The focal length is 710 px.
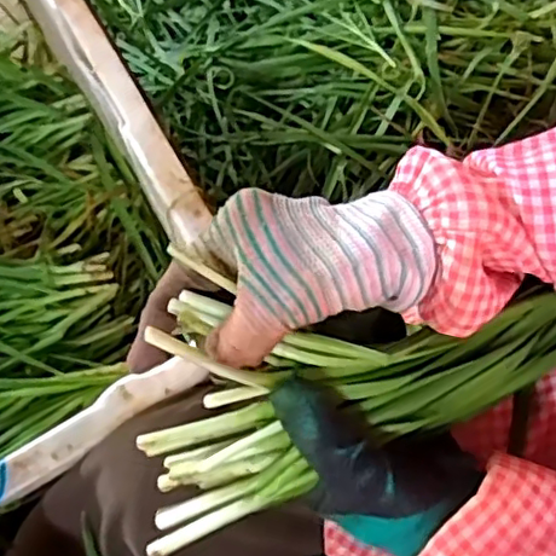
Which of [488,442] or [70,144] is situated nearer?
[488,442]

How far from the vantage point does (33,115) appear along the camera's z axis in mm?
689

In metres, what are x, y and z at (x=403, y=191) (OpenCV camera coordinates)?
(0.063, -0.043, 0.353)

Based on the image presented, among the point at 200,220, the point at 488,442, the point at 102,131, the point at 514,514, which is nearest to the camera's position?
the point at 514,514

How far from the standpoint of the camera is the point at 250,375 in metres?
0.341

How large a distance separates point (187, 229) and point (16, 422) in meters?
0.223

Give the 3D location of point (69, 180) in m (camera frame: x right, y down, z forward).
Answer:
(-0.191, -0.089, 0.665)

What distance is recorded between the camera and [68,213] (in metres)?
0.655

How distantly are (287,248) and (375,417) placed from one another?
0.318ft

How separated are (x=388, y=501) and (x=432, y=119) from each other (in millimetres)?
377

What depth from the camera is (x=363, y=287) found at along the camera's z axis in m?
0.328

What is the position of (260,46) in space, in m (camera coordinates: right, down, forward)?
(-0.017, -0.223, 0.689)

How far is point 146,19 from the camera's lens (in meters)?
0.800

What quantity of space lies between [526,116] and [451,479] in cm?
38.9

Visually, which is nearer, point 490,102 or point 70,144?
point 490,102

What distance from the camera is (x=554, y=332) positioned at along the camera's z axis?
38.4 cm

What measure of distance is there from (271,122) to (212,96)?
0.086 metres

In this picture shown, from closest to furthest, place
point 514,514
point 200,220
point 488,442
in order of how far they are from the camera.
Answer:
point 514,514 < point 488,442 < point 200,220

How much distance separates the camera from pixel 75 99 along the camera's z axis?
69.5cm

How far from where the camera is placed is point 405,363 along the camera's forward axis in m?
0.353

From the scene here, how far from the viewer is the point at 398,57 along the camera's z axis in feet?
2.040

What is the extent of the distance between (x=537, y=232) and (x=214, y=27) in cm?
52.7

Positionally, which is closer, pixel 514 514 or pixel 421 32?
pixel 514 514
